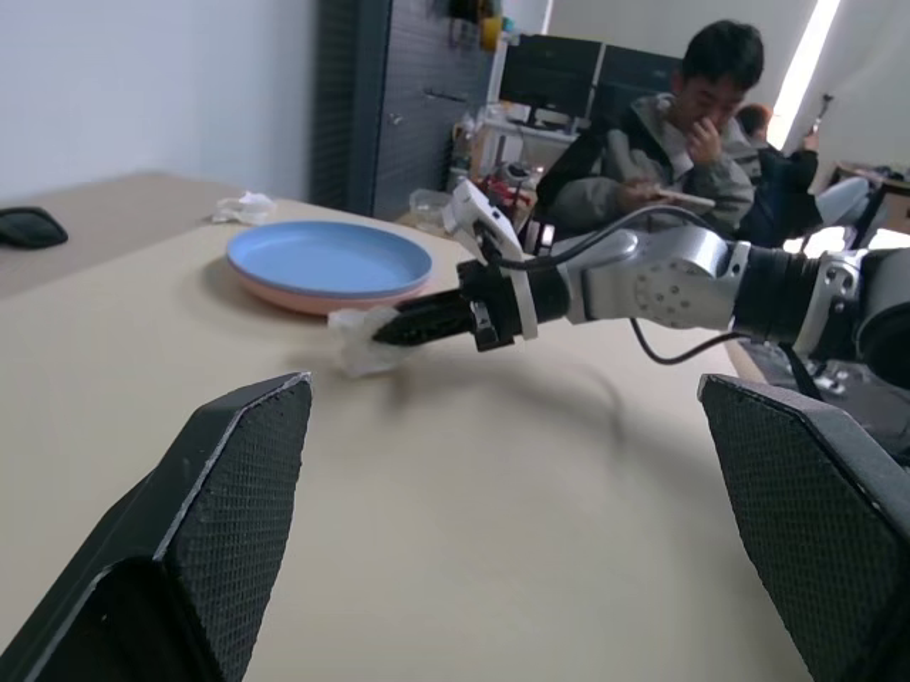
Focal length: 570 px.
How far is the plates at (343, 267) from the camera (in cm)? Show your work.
Physical span ≈ 18.6 cm
Edges: (232, 267), (431, 267)
Apparent span = 431 - 232 = 199 px
Distance from the camera = focal length · physical span / apparent span = 570 · 18.6 / 199 = 53.3 cm
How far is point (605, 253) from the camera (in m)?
0.385
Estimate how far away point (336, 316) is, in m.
0.410
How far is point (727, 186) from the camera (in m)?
1.244
